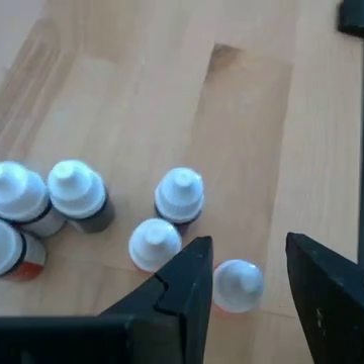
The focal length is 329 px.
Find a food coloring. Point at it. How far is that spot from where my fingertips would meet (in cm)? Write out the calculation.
Where the fingertips would meet: at (247, 243), depth ≈ 11.0 cm
Food coloring: at (23, 207), depth ≈ 10.6 cm
Ahead = object depth − fingertip depth = 10.6 − 11.0 = -0.4 cm
Right of the fingertips ≈ -7.3 cm
Down from the fingertips ≈ -1.2 cm
Total distance = √(ahead² + right² + down²) = √((-0.4)² + (-7.3)² + (-1.2)²) = 7.4 cm
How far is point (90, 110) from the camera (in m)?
0.159
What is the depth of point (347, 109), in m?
0.187
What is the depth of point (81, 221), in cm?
12.1
